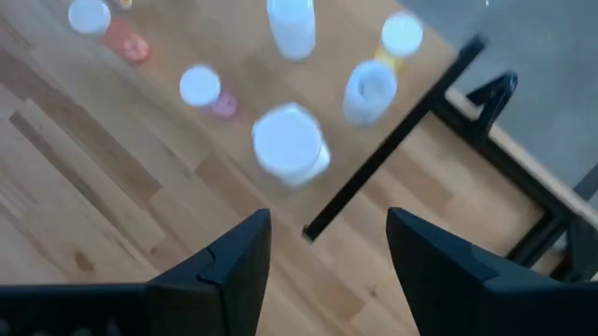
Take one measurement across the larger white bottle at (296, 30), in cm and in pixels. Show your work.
Real size ≈ 3.2 cm
Edge pixels: (271, 30), (314, 30)
Size in pixels = 314 − 271 = 43 px
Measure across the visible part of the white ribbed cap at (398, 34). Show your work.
Real size ≈ 2.6 cm
Edge pixels: (381, 34), (422, 34)
Size in pixels = 422 − 381 = 41 px
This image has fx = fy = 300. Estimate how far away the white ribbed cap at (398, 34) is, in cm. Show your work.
Distance = focal length × real size ÷ size in pixels = 300 × 2.6 ÷ 41 = 19.0 cm
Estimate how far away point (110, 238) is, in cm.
41.2
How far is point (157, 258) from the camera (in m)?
0.410
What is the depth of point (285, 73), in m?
0.263
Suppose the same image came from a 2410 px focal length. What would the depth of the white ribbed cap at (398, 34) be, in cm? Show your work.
Distance = focal length × real size ÷ size in pixels = 2410 × 2.6 ÷ 41 = 152.8 cm
